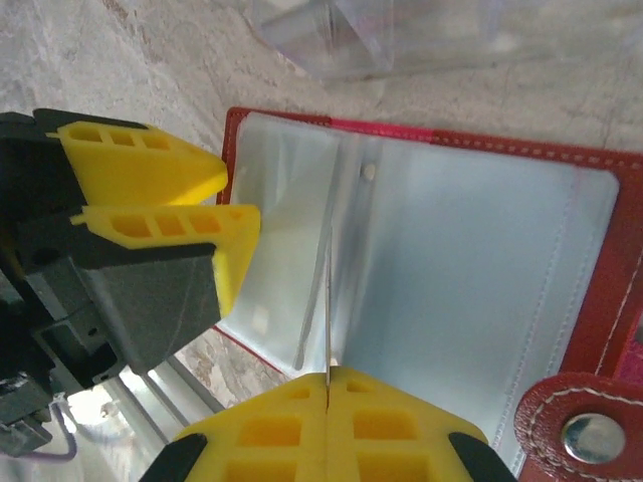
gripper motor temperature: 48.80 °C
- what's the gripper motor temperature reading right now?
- the gripper motor is reading 48.80 °C.
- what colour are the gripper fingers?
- the gripper fingers are yellow.
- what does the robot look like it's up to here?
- it seems to be handling an open wallet-like holder with clear plastic sleeves, maybe turning a sleeve or putting a card in.
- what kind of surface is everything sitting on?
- a mottled grey, stone-looking surface
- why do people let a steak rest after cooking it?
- resting helps the meat hold on to its juices when you cut it.
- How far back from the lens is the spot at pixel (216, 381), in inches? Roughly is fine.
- ~8 in
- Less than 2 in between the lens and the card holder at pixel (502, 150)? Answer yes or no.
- no
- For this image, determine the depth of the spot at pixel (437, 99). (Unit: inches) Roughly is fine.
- ~5 in
